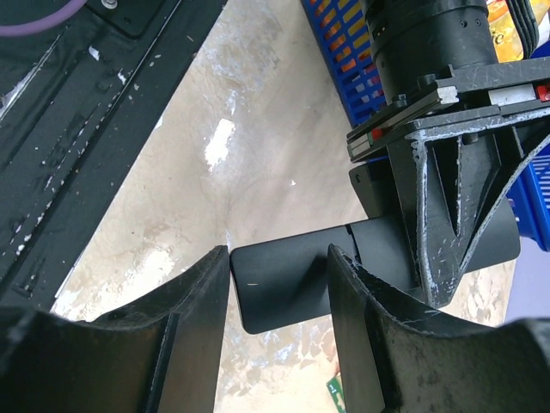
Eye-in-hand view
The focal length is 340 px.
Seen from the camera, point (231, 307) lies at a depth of 0.360 meters.
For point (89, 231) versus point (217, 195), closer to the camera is point (89, 231).
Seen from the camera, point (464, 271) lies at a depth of 0.159 meters.
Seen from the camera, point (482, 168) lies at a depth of 0.165 meters.
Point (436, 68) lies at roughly 0.160 meters from the camera.
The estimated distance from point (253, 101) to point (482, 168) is 0.276 meters.
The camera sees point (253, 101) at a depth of 0.385 meters.
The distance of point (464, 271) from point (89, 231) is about 0.291 meters.
